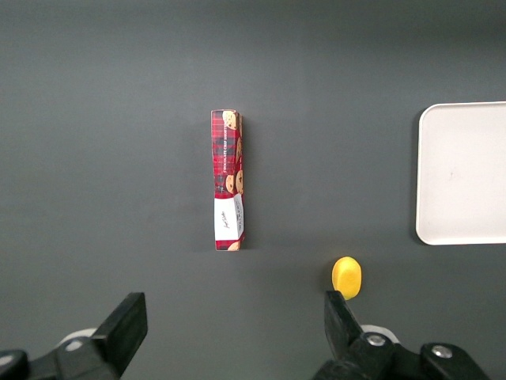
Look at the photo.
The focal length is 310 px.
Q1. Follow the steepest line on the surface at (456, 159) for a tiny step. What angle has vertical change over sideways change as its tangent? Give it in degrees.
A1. 1

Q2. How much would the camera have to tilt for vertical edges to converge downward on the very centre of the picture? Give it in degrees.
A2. 6

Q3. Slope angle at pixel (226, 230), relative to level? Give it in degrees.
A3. 5

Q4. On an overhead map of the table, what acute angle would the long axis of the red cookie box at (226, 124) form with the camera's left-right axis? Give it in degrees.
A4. 89

